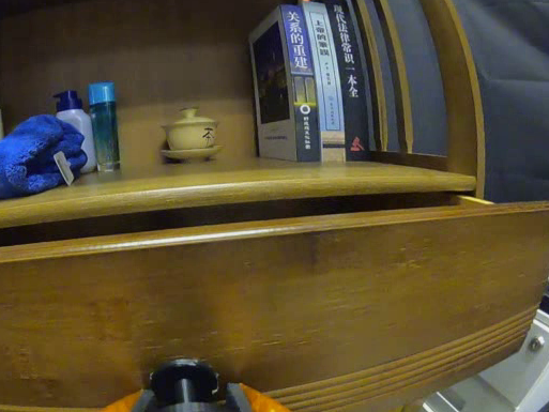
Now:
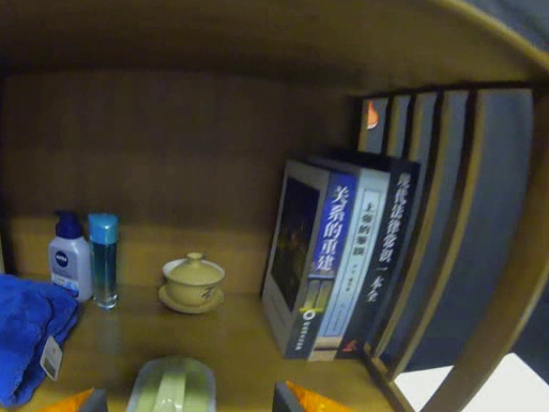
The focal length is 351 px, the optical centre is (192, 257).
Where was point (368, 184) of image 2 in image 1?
[311, 9]
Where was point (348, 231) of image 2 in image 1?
[309, 39]
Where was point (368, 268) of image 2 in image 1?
[338, 66]
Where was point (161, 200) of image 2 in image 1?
[148, 84]
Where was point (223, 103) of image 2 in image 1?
[185, 8]
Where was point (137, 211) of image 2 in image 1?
[129, 95]
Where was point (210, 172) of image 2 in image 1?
[186, 57]
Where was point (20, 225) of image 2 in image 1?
hidden
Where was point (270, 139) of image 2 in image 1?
[230, 28]
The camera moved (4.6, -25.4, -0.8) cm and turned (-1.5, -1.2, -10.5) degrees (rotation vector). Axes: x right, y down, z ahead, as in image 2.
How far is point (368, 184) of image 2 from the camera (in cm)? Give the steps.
Same point in image 1: (311, 9)
Lens distortion: too large to triangulate
Depth by eye ≈ 31.4 cm
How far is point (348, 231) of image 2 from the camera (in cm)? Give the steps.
Same point in image 1: (309, 39)
Lens distortion: too large to triangulate
Depth by eye ≈ 33.1 cm
